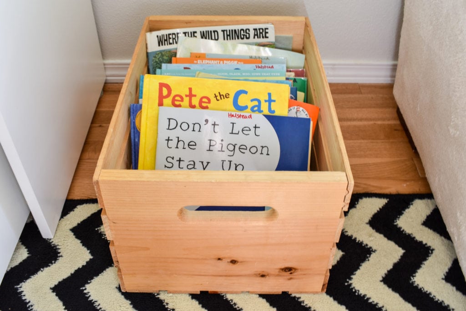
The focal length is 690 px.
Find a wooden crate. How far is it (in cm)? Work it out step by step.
Location: (224, 236)
Opposite edges: (107, 236), (347, 159)
Apparent span = √((347 - 107)² + (236 - 159)²) = 252 px
Actual span ≈ 33.2 cm
Depth = focal length · actual span / apparent span = 690 · 33.2 / 252 = 90.9 cm
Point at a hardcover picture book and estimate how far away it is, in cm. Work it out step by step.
Location: (230, 140)
Opposite edges: (158, 137), (309, 144)
Apparent span = √((309 - 158)² + (144 - 137)²) = 151 px
Actual span ≈ 20.7 cm
Depth = focal length · actual span / apparent span = 690 · 20.7 / 151 = 94.6 cm
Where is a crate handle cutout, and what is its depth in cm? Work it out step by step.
Location: (227, 213)
Opposite edges: (178, 213), (277, 214)
Apparent span = √((277 - 178)² + (214 - 213)²) = 99 px
Actual span ≈ 13.0 cm
Depth = focal length · actual span / apparent span = 690 · 13.0 / 99 = 90.6 cm
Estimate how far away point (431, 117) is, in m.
1.11
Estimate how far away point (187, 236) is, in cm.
89.8
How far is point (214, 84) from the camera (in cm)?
97.9
